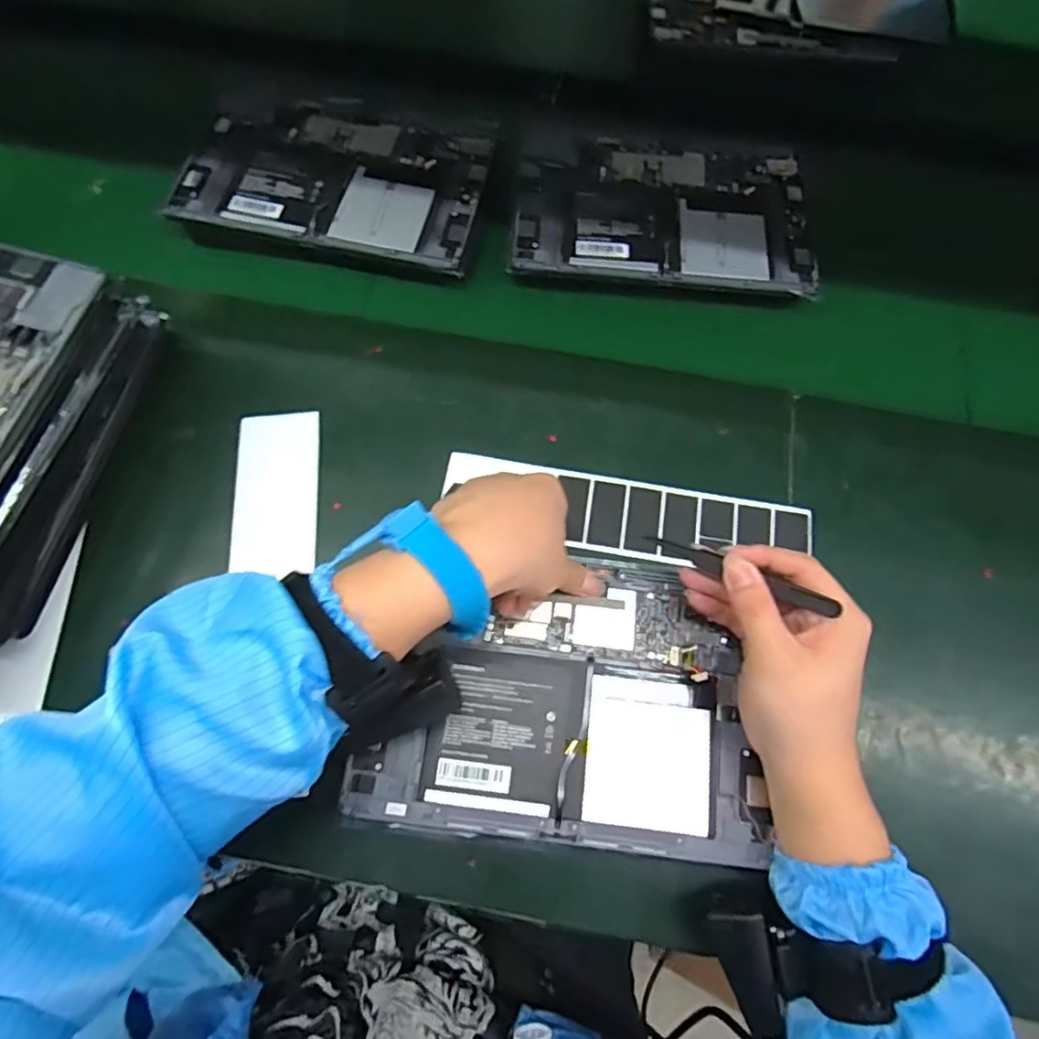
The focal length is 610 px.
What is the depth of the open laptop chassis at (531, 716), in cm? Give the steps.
Edges: (341, 789), (764, 789)
Physical size ≈ 26.4 cm
Apparent size = 764 - 341 = 423 px
Depth = focal length * physical size / apparent size = 610 * 26.4 / 423 = 38.1 cm
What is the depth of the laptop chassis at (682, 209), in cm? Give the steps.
Edges: (515, 203), (806, 227)
Physical size ≈ 25.2 cm
Apparent size = sqrt((806 - 515)^2 + (227 - 203)^2) = 292 px
Depth = focal length * physical size / apparent size = 610 * 25.2 / 292 = 52.6 cm
